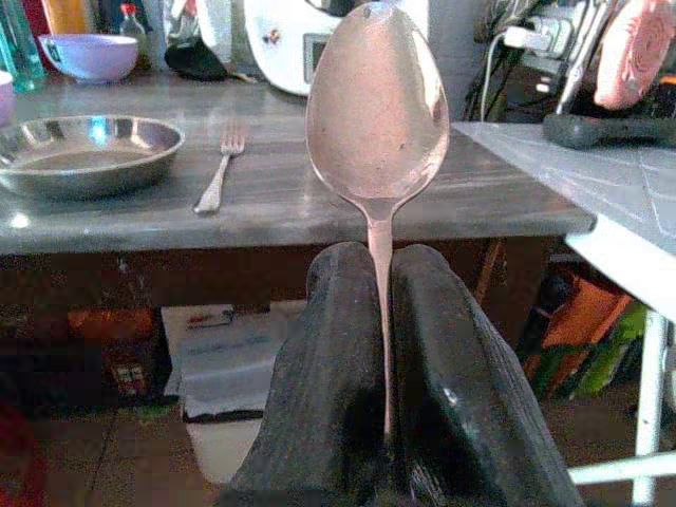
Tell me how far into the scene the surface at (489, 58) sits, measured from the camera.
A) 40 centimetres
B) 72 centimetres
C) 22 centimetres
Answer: B) 72 centimetres
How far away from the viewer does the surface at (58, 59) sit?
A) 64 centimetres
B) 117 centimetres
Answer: A) 64 centimetres
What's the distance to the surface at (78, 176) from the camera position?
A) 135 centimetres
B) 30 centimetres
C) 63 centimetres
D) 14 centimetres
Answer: B) 30 centimetres
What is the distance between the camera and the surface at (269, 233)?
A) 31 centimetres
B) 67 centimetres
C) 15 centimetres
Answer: A) 31 centimetres
